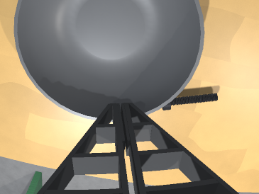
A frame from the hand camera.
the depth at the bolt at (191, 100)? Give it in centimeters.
I'd say 25.6 cm.
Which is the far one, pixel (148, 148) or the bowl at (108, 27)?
That would be pixel (148, 148).
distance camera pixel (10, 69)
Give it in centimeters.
It's roughly 25.5 cm from the lens.
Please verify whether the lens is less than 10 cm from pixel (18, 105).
Nope
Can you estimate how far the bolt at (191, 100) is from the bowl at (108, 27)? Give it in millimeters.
Close to 102 mm.
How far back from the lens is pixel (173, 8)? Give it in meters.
0.210 m.
